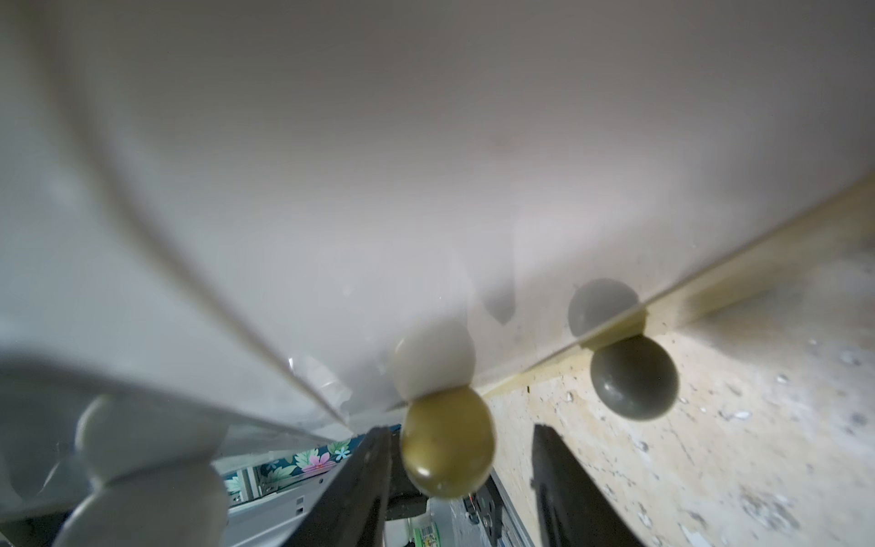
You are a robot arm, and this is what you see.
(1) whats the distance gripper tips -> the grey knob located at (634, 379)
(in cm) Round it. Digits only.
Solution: 6
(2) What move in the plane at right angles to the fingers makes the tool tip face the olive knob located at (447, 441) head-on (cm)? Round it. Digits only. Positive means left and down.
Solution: [0, -1]
